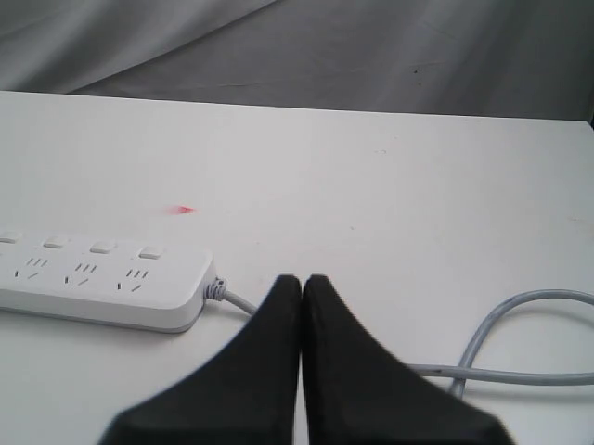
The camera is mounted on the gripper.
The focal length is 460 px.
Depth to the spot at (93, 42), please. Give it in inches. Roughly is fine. Somewhere near 47 in.
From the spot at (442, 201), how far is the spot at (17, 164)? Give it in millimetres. They're about 495 mm apart.
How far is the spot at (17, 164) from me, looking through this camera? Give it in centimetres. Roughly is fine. The spot at (17, 164) sits about 55 cm away.
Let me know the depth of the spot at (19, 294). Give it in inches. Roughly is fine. About 14 in.
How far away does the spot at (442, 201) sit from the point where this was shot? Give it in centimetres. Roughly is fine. 48 cm or so.
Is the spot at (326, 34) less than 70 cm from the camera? No
